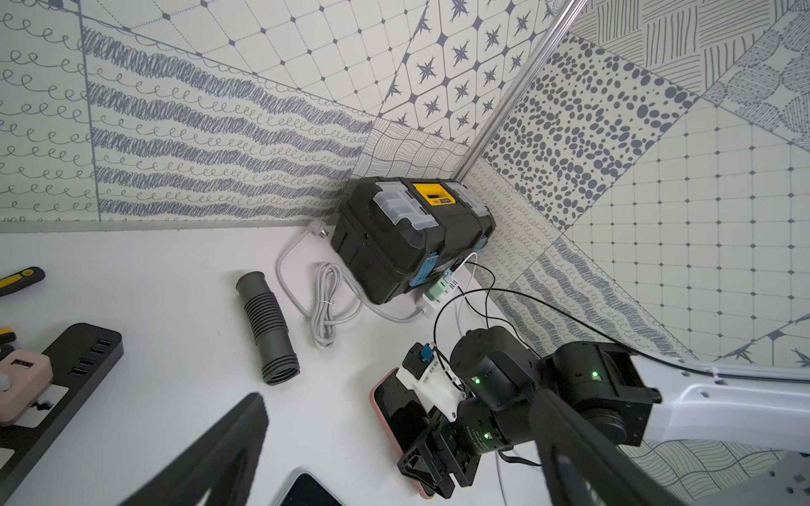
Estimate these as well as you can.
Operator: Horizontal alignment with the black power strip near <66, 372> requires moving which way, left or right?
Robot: left
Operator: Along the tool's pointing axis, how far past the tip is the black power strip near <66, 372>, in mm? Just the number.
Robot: 138
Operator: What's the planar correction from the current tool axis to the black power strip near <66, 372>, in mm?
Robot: left by 333, then down by 145
